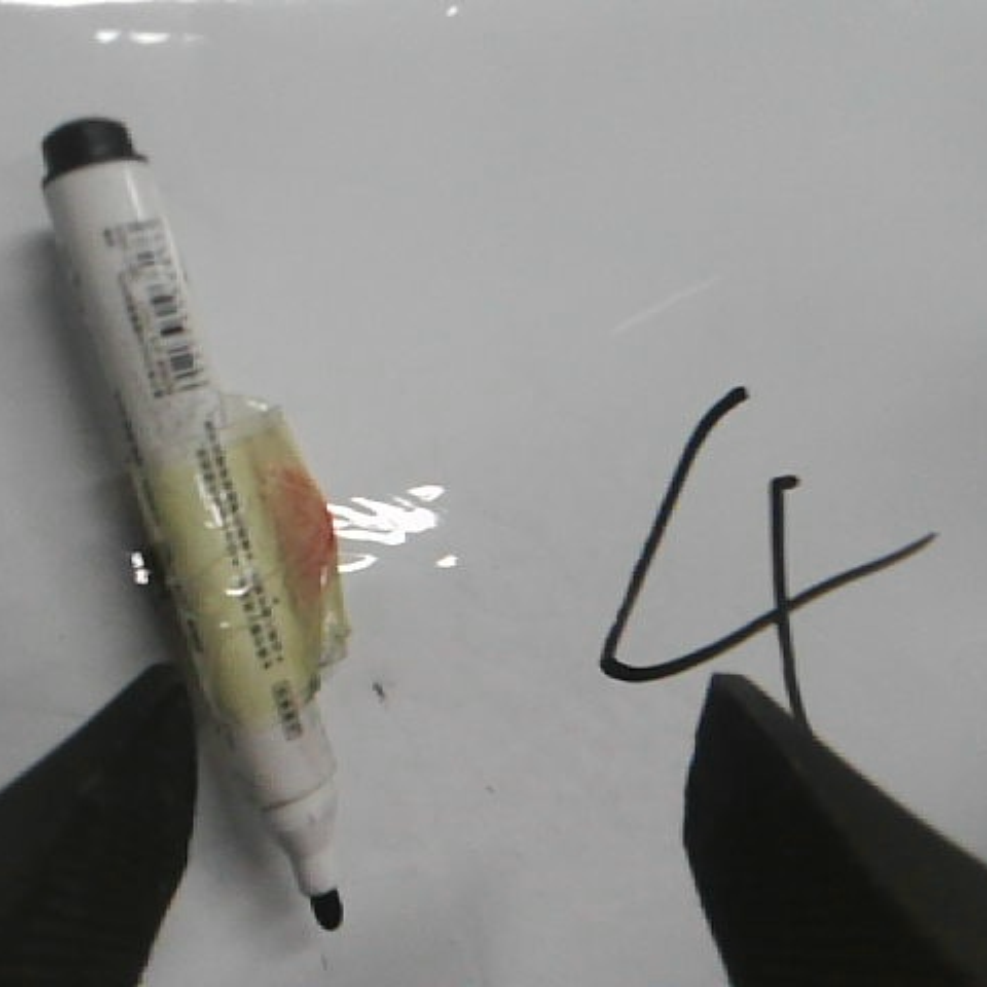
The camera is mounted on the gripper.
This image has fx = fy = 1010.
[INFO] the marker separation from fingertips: 54 mm.
